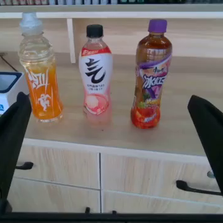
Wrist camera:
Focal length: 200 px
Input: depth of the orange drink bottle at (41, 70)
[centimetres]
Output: 37.2 centimetres
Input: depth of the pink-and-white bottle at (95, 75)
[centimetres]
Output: 35.0 centimetres
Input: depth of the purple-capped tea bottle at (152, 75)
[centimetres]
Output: 33.1 centimetres
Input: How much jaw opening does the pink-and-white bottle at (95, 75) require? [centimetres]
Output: 5.7 centimetres
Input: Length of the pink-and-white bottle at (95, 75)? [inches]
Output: 6.8 inches
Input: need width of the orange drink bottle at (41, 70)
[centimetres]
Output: 5.7 centimetres
